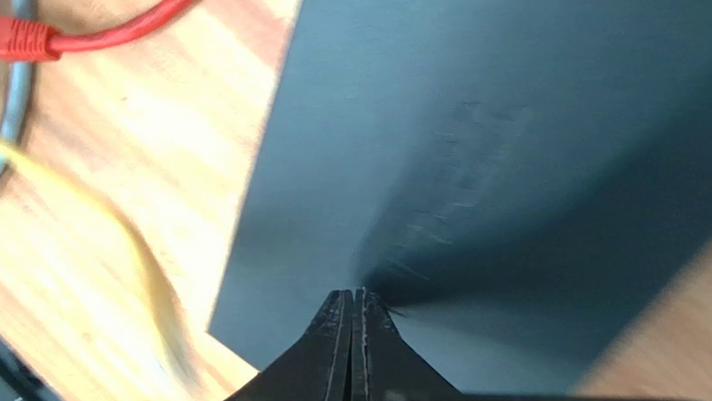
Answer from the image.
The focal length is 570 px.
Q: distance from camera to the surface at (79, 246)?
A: 0.255m
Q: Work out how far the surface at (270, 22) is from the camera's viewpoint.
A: 0.166m
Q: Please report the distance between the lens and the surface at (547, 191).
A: 0.127m
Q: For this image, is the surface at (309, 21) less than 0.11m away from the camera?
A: No
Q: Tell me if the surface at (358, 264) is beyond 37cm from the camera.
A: No
